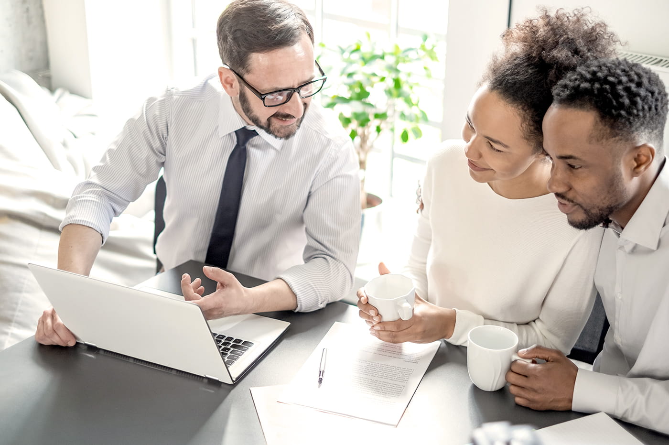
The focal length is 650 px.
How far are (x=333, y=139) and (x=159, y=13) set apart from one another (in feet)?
5.42

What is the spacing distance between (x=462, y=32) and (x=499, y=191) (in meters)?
0.78

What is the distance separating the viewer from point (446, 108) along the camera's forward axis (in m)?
2.16

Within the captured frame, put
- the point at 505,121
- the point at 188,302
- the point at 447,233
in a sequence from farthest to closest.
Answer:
the point at 447,233, the point at 505,121, the point at 188,302

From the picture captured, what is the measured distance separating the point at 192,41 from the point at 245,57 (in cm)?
162

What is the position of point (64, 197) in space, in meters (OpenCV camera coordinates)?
(-0.93, -0.09, 2.24)

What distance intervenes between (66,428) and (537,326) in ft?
3.04

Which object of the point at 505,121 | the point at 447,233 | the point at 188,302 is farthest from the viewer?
the point at 447,233

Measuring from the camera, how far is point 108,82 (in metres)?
2.80

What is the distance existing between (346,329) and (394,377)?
0.63ft

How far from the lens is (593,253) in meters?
1.31

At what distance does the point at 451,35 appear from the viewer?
2.07 metres

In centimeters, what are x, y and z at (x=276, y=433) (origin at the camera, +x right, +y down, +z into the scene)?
(-9, 34, 104)

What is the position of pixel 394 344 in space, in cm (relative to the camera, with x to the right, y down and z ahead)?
(12, 24, 127)

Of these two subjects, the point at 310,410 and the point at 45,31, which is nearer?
the point at 310,410

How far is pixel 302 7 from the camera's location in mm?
2668

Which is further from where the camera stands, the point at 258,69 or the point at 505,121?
the point at 258,69

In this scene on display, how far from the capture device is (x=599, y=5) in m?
1.75

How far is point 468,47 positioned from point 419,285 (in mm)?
854

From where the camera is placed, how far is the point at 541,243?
54.2 inches

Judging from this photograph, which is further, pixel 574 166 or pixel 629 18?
pixel 629 18

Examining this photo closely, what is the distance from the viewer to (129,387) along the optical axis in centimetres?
115

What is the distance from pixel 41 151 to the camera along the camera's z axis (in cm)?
230
